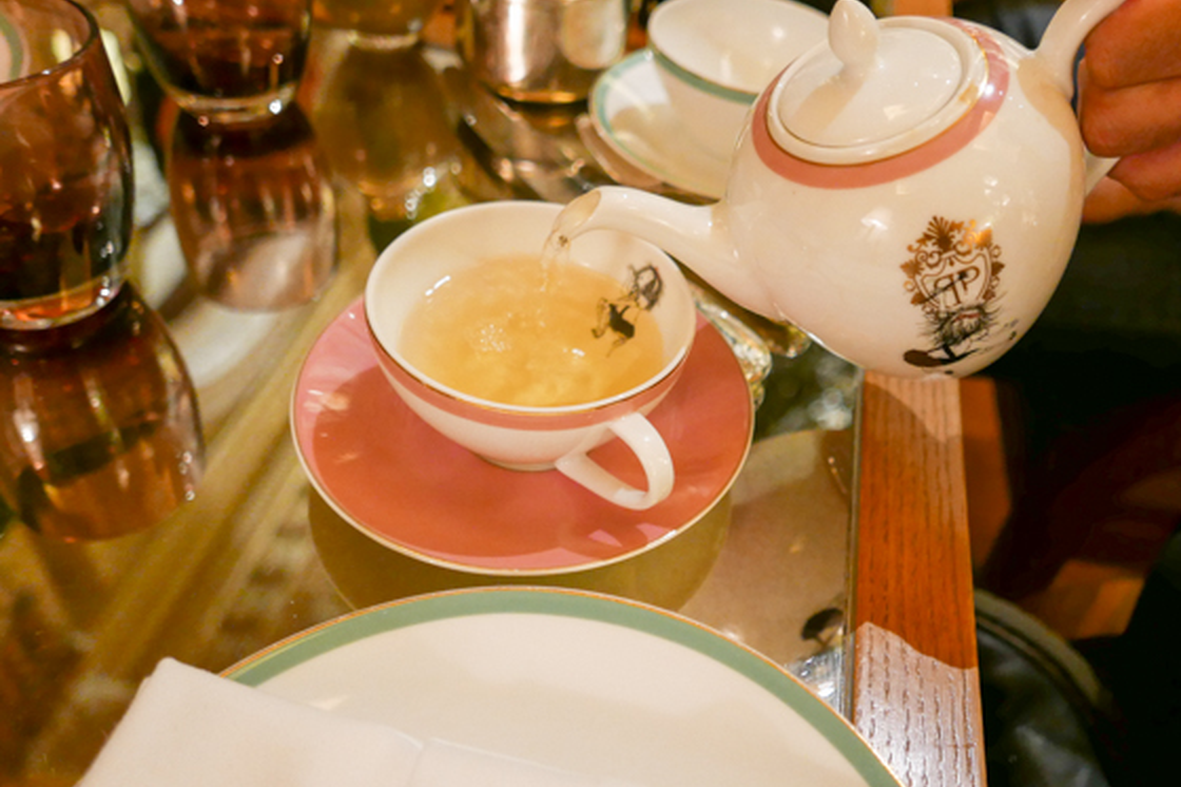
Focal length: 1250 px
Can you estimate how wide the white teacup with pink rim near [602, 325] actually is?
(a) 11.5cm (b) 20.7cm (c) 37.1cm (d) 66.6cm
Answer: (a)
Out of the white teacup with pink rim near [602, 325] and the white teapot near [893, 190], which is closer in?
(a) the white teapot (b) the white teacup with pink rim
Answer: (a)
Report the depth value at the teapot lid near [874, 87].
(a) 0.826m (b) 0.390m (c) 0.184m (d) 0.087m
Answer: (b)
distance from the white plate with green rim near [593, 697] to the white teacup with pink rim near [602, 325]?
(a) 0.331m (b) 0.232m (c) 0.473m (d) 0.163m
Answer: (d)
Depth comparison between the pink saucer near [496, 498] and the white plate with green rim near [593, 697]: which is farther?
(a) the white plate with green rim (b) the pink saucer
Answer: (b)
